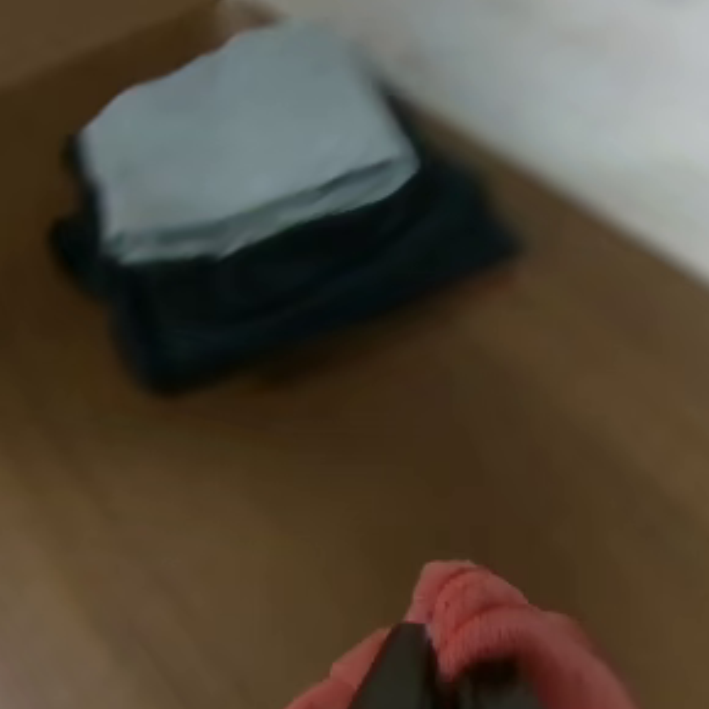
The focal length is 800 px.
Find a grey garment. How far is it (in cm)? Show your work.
Location: (250, 145)
Edges: (98, 193), (377, 94)
Size in pixels = √((377 - 98)² + (193 - 94)²) = 296 px
True size ≈ 20.0 cm
Depth = focal length × true size / size in pixels = 800 × 20.0 / 296 = 54.1 cm
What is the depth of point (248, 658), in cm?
38.9
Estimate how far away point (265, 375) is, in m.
0.501
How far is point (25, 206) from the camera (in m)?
0.617
